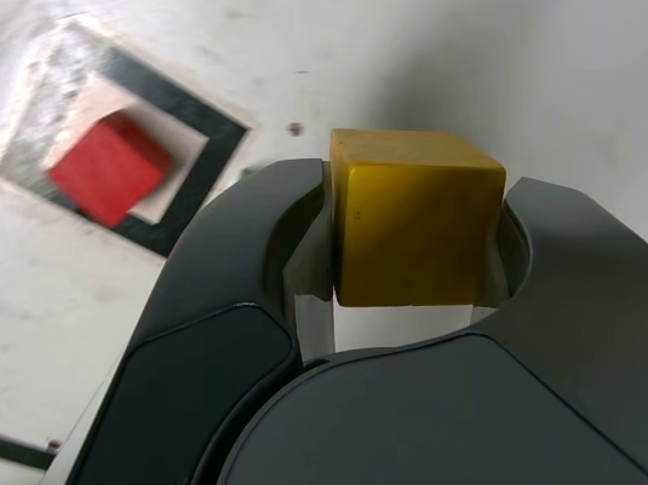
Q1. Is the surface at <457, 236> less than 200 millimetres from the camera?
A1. yep

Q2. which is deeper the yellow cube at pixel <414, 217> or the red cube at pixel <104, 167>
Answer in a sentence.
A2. I think the red cube.

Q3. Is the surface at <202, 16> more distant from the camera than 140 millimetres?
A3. yep

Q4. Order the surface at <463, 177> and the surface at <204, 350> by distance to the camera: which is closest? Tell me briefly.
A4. Going with the surface at <204, 350>.

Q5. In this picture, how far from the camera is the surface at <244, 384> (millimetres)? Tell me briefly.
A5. Somewhere near 66 millimetres.

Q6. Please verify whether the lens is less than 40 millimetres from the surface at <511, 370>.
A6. nope

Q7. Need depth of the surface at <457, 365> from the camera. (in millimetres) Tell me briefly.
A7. Depth: 64 millimetres.

